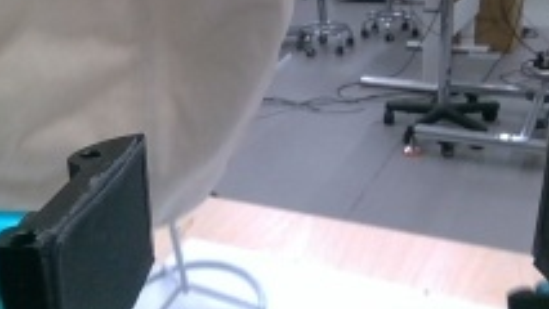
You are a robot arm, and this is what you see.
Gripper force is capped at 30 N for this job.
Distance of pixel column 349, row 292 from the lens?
~0.51 meters.
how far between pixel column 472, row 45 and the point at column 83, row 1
~3.47 meters.
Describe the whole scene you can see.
A large beige fabric-like object fills the upper left, with a thin wire stand with a ring-shaped base below it, and dark gripper parts show at the lower left and right edge. Beyond the table is a grey floor with loose cables, wheeled chair bases and metal furniture legs.
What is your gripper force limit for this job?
30 N
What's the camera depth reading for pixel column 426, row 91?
~2.74 meters.
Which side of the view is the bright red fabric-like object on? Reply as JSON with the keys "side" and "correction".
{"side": "left", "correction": "The large fabric-like object is beige, not red."}
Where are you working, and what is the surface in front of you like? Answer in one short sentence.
I'm at a light wood-toned table with a white area on it, in a room with a grey floor.
